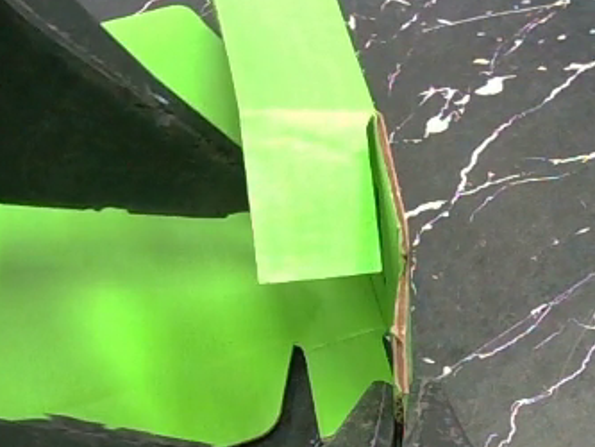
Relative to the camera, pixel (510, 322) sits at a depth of 197 mm.
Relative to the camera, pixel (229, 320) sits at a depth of 213 mm.
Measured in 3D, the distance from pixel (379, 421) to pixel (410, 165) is 125 mm.
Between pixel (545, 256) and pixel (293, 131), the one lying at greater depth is pixel (545, 256).
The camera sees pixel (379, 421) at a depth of 116 mm.
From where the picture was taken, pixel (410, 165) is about 231 mm away.
